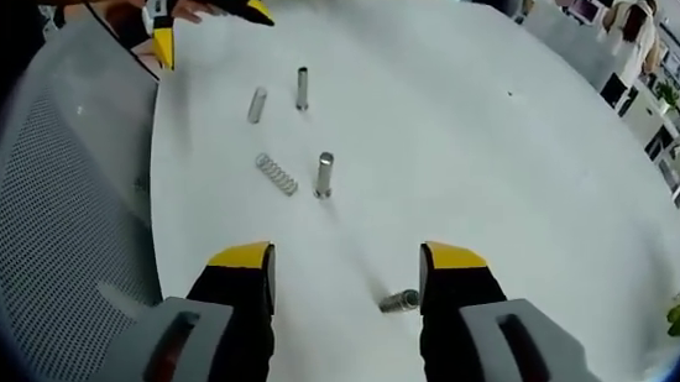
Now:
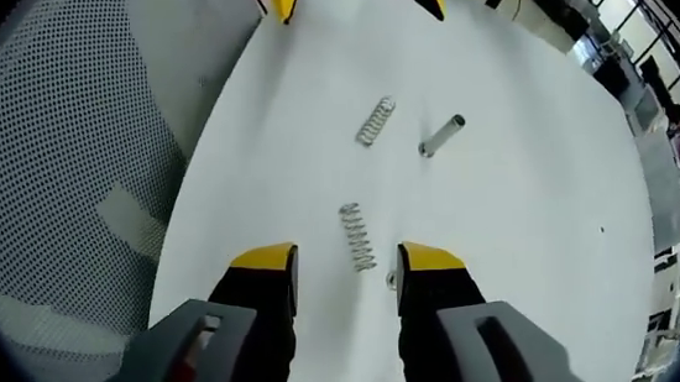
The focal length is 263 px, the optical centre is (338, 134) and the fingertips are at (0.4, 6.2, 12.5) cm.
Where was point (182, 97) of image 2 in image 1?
[126, 170]
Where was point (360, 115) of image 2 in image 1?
[246, 108]
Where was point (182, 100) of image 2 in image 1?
[127, 173]
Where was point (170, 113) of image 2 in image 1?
[122, 186]
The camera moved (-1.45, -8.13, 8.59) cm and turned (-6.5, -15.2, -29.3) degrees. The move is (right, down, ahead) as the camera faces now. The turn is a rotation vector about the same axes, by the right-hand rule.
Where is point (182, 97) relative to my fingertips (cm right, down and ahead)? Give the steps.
Match in image 1: (126, 170)
Lens distortion: too large to triangulate
Depth by eye ≈ 20.1 cm
Right of the camera ≈ -13.8 cm
Down from the camera ≈ -3.3 cm
Offset = (right, down, depth) − fingertips = (-13.8, -3.3, 20.1) − (0.4, 6.2, 12.5) = (-14.2, -9.5, 7.6) cm
Between the fingers? no
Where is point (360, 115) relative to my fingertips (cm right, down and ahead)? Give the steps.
Match in image 1: (246, 108)
Lens distortion: small
Without the rotation = (246, 108) rotated by (6.5, 15.2, 29.3) degrees = (346, 56)
Disparity in y = 56 − 115 = -59 px
Pixels from centre = 56 − 134 = -78 px
Depth = (focal length × move down − pixels from centre × move ahead) / disparity = (263 × (-8.13) − (-78) × 8.59) / (-59) = (-2138.19 − (-670.02)) / (-59) = -1468.17 / (-59) = 24.9 cm
Right of the camera = (x − centre x) × depth / focal length = (360 − 338) × 24.9 / 263 = 2.1 cm
Down from the camera = (y − centre y) × depth / focal length = (115 − 134) × 24.9 / 263 = -1.8 cm
Offset = (right, down, depth) − fingertips = (2.1, -1.8, 24.9) − (0.4, 6.2, 12.5) = (1.7, -8.0, 12.4) cm
Between the fingers? no
